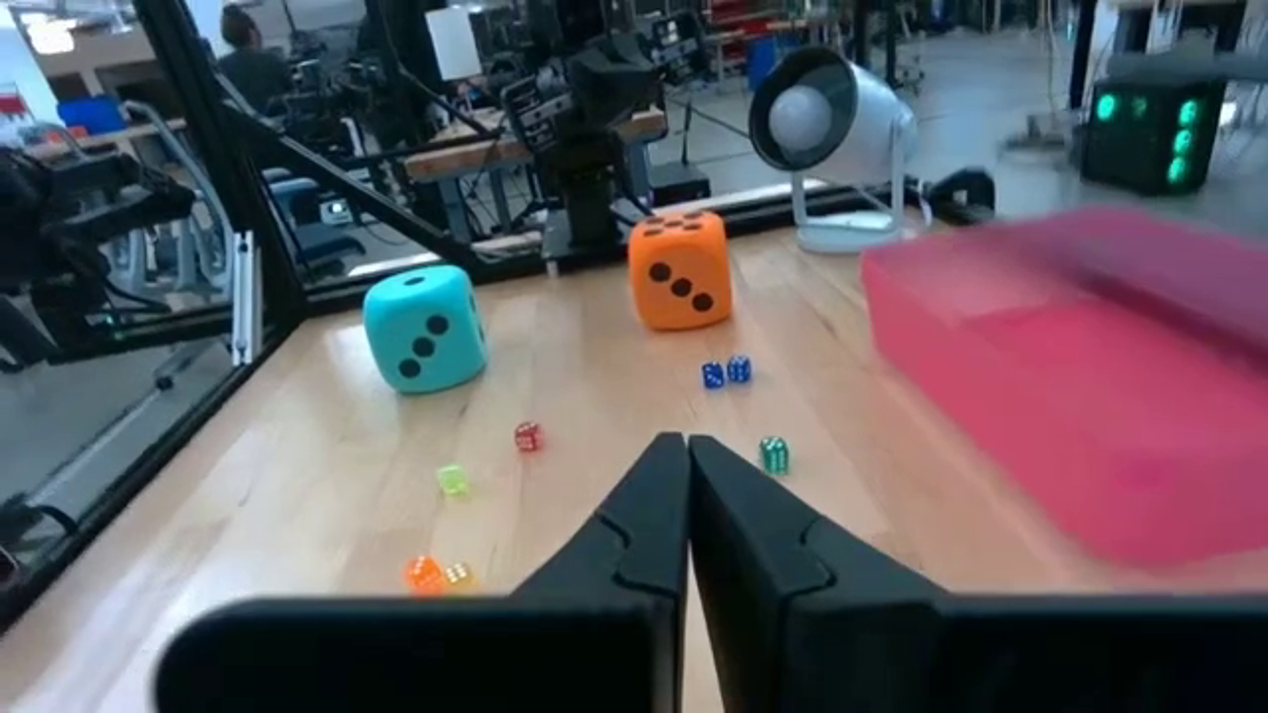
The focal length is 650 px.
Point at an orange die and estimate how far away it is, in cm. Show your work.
Position in the image: (680, 266)
Opposite edges: (628, 276), (727, 266)
Size in pixels = sqrt((727 - 628)**2 + (276 - 266)**2) = 100 px
True size ~ 8.0 cm
Distance from the camera = focal length * true size / size in pixels = 650 * 8.0 / 100 = 52.0 cm
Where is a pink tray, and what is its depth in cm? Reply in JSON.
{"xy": [1072, 325], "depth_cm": 43.8}
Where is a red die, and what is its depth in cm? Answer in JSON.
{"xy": [526, 432], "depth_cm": 41.9}
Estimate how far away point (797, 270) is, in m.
0.616
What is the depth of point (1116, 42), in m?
3.255
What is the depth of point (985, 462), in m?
0.335
